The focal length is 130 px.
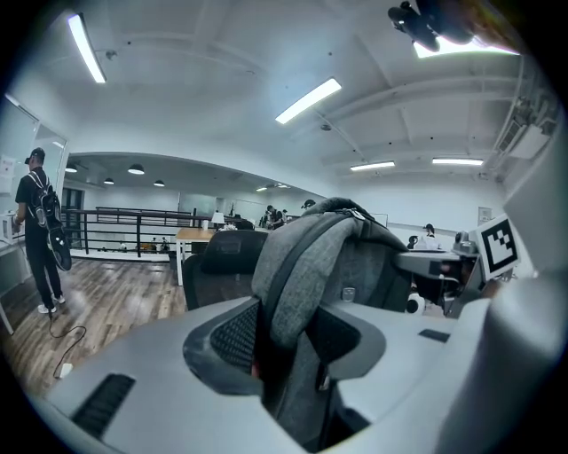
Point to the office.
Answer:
[124, 297]

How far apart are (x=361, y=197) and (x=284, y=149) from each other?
3.39m

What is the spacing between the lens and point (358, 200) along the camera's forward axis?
4803 mm

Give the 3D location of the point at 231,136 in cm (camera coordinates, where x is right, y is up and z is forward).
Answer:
(-135.0, 230.7, 285.2)

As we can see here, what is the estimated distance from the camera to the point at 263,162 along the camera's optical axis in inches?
137.74

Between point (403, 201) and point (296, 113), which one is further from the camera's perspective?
point (403, 201)

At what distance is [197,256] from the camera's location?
45.1 cm

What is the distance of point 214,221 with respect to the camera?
6.977 feet

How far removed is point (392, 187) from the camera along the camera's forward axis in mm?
3879

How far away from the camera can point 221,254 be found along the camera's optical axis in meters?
0.50

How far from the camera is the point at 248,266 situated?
553 mm

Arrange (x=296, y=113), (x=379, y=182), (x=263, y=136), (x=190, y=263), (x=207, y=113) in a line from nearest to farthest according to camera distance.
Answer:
(x=190, y=263) → (x=296, y=113) → (x=207, y=113) → (x=263, y=136) → (x=379, y=182)

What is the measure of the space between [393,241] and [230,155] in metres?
3.66

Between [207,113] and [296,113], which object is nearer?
[296,113]

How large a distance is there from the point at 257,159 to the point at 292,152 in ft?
4.25

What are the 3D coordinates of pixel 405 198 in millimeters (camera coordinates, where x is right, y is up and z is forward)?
(4070, 1023, 3570)

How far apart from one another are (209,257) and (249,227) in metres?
2.93

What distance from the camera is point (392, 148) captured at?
116.69 inches
